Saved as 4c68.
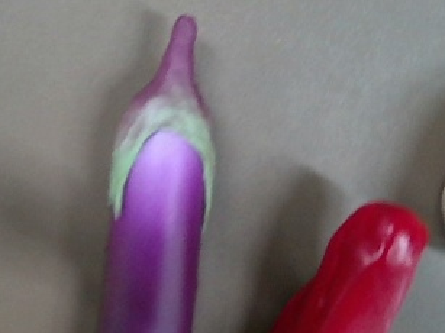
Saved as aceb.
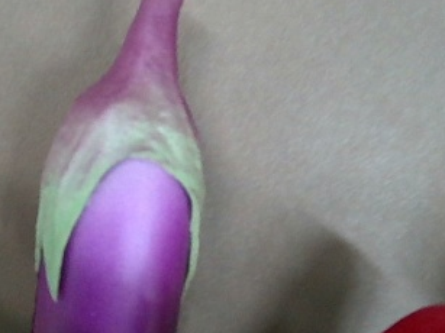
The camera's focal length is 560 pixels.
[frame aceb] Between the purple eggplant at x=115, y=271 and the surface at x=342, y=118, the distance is 7.6 cm.
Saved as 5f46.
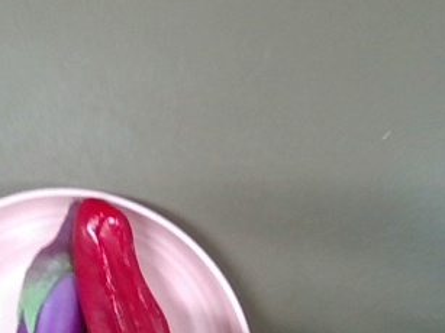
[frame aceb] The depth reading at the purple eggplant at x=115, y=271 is 11.4 cm.
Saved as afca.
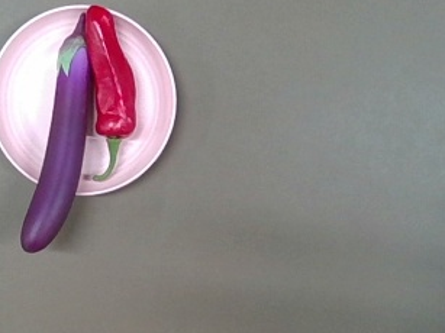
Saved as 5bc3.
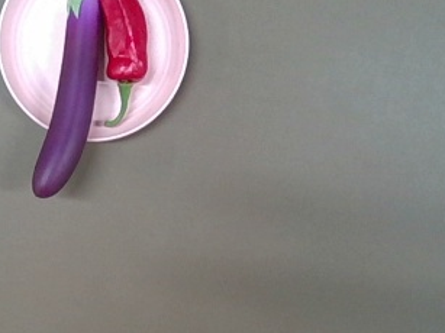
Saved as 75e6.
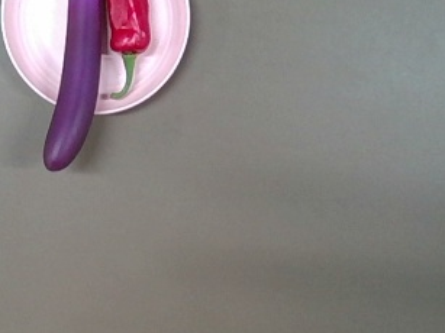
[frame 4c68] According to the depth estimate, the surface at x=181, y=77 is 19.5 cm from the camera.
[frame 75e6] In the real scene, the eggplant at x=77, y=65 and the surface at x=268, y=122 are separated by 22.5 cm, point to point.
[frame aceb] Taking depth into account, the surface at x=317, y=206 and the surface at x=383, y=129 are 2.7 cm apart.
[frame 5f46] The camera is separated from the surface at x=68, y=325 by 26.8 cm.
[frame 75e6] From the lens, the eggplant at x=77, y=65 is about 55.7 cm away.
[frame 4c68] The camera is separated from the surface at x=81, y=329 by 23.9 cm.
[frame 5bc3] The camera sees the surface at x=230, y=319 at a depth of 65.9 cm.
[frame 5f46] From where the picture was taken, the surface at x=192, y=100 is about 31.2 cm away.
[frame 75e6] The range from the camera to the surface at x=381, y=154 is 67.9 cm.
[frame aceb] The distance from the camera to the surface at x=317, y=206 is 15.9 cm.
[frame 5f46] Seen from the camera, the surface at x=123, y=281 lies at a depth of 26.8 cm.
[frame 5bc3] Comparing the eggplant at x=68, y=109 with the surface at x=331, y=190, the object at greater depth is the surface at x=331, y=190.
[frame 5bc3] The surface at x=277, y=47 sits 63.3 cm from the camera.
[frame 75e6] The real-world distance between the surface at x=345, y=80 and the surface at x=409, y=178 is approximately 13.8 cm.
